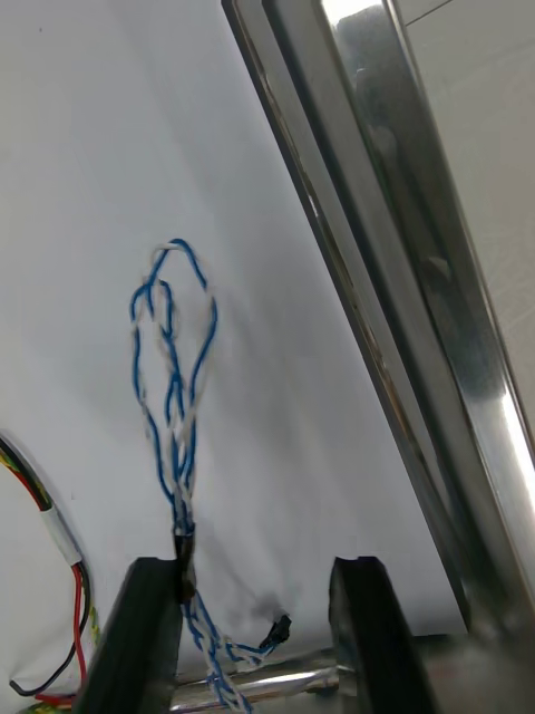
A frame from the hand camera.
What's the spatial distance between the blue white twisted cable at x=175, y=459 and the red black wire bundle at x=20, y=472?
5.3 cm
